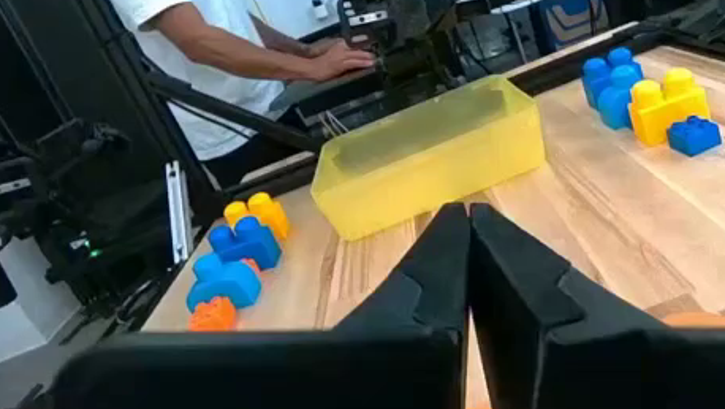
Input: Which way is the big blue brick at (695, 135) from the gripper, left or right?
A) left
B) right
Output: B) right
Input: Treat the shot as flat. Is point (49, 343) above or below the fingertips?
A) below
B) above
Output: A) below
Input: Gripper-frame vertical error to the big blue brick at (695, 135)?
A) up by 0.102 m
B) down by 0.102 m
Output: B) down by 0.102 m
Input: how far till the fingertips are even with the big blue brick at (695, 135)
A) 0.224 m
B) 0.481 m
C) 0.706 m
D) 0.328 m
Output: D) 0.328 m
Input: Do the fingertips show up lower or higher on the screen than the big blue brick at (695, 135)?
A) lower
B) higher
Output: A) lower
